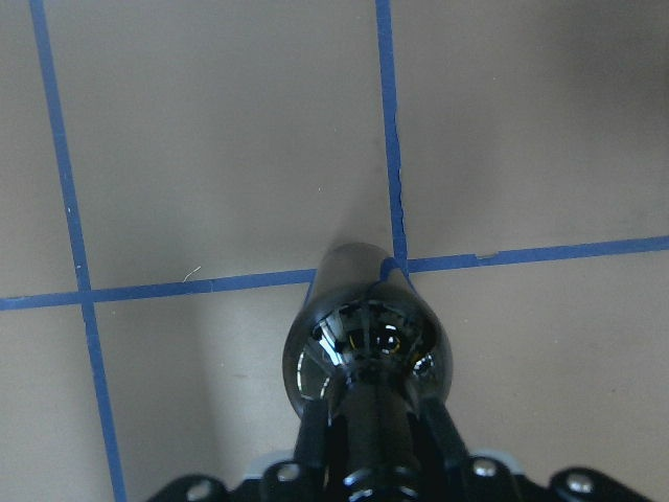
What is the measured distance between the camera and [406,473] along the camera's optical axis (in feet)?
0.390

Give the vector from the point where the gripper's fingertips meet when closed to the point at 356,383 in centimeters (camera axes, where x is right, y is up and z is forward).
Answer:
(-0.5, 1.1, 1.2)

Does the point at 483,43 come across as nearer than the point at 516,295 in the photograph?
Yes

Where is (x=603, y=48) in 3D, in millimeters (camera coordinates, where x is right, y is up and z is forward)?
(185, 141, 336)

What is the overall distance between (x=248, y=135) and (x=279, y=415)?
0.216 m

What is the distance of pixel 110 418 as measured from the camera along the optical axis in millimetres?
388

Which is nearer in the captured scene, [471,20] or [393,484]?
[393,484]

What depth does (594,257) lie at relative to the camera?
357 mm

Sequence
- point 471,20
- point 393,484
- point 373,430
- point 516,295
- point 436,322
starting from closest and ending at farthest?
point 393,484 → point 373,430 → point 436,322 → point 471,20 → point 516,295

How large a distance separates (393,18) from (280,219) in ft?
0.531

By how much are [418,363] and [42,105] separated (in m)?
0.333

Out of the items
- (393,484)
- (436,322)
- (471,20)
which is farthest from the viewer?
(471,20)

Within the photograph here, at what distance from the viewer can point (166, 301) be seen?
373 millimetres

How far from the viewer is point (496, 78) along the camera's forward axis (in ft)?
1.121

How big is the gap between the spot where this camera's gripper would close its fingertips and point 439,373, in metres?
0.053

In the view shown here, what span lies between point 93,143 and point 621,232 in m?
0.392

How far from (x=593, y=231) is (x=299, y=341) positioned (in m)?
0.256

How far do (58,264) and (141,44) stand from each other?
0.176 m

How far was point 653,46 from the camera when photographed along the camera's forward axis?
0.335 meters

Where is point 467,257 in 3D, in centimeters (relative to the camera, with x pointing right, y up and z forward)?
(9.7, -0.5, 36.0)

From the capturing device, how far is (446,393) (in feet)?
0.687

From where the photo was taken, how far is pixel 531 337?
1.202 feet

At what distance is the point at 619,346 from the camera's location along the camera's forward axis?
36.5cm

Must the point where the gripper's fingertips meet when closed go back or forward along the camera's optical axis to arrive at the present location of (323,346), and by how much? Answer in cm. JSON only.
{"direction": "forward", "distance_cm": 3.9}

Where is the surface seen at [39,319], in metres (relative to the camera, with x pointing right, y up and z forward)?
(-0.232, -0.053, 0.379)

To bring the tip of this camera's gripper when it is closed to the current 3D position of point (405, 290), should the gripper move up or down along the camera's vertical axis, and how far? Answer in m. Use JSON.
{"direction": "up", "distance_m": 0.040}

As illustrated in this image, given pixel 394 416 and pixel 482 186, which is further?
pixel 482 186
